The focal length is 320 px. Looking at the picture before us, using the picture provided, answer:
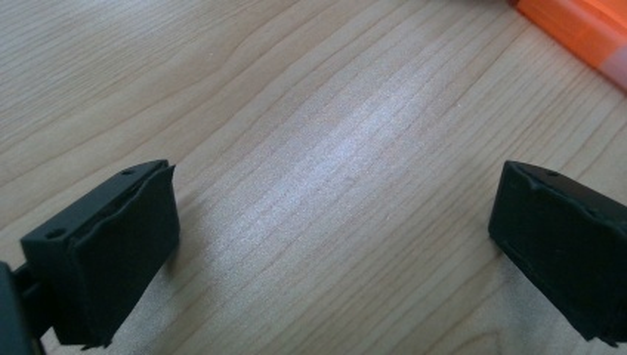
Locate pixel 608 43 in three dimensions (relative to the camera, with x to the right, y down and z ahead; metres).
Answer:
(0.106, -0.048, 0.114)

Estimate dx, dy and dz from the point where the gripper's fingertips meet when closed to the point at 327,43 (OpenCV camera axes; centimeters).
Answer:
(-0.5, -5.8, 1.2)

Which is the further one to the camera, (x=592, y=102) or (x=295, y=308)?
(x=592, y=102)

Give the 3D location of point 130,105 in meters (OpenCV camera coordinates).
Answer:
(-0.063, -0.025, 0.112)

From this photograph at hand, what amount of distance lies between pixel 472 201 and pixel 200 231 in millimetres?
84

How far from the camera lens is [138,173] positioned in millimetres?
73

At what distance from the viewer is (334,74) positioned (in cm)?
11.8

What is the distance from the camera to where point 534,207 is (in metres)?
0.072

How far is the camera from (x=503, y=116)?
0.112 meters

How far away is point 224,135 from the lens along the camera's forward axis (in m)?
0.107

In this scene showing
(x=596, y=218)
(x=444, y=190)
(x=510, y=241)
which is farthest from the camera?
(x=444, y=190)

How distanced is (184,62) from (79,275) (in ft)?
0.293

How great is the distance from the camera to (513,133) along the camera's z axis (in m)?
0.109

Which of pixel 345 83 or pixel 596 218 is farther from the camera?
pixel 345 83

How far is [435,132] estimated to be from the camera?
0.358ft

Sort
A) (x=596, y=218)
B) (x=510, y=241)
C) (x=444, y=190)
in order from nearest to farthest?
1. (x=596, y=218)
2. (x=510, y=241)
3. (x=444, y=190)

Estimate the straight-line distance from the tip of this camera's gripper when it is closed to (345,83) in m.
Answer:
0.041

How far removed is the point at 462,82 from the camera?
118 millimetres

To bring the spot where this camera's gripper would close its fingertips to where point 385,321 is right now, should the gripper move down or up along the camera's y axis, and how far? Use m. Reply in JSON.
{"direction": "down", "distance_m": 0.032}

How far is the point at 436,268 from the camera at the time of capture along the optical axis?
92 mm

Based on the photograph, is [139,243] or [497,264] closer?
[139,243]

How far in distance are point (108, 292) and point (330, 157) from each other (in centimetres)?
6.9

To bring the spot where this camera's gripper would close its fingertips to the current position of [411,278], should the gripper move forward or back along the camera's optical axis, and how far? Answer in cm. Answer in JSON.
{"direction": "back", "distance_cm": 2.2}

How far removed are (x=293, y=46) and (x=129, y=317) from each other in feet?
0.343

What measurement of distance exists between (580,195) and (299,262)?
67mm

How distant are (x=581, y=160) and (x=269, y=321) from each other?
0.112 m

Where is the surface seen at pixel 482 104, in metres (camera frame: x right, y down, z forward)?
(0.061, -0.026, 0.114)
